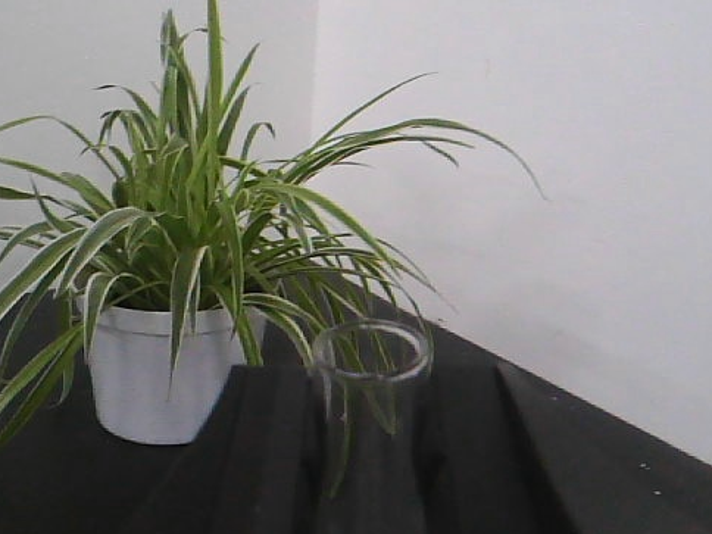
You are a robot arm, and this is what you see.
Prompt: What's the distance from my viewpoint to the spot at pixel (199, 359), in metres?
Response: 0.613

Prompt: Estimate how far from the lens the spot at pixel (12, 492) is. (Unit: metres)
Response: 0.564

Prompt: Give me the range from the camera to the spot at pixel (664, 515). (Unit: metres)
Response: 0.078

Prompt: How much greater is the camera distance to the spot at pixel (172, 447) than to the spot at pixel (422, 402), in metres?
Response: 0.528

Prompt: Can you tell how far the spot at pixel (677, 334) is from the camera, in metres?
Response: 0.693

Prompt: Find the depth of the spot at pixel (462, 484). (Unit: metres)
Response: 0.090

